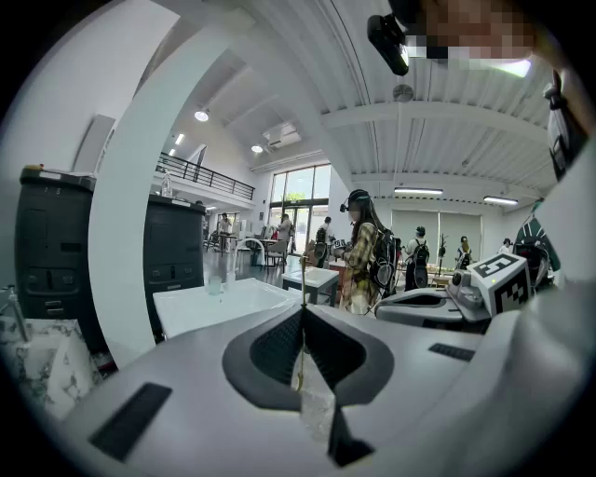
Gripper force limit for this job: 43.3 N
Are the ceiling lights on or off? On
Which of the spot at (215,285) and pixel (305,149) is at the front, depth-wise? spot at (215,285)
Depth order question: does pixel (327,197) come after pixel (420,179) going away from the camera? yes
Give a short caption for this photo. Gripper's view of a bright, busy workshop
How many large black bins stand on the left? Two
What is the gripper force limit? 43.3 N
